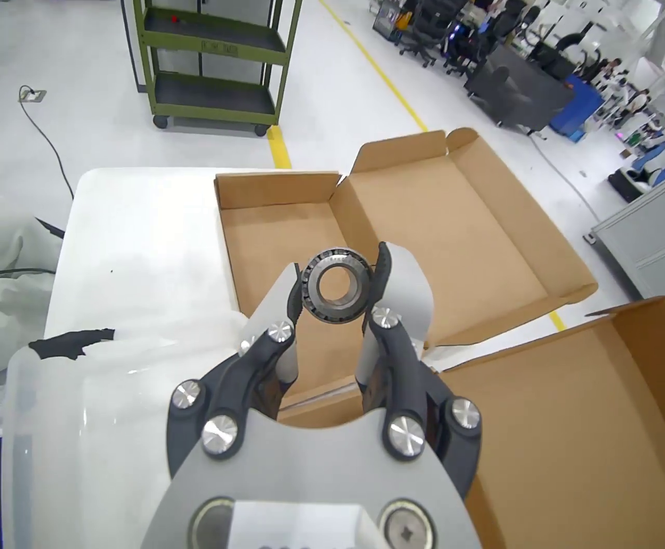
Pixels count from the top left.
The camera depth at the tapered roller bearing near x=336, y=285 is 39 centimeters.
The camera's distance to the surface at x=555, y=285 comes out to 34 centimeters.
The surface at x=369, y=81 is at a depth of 214 centimeters.
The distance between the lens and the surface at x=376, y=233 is 38 centimeters.
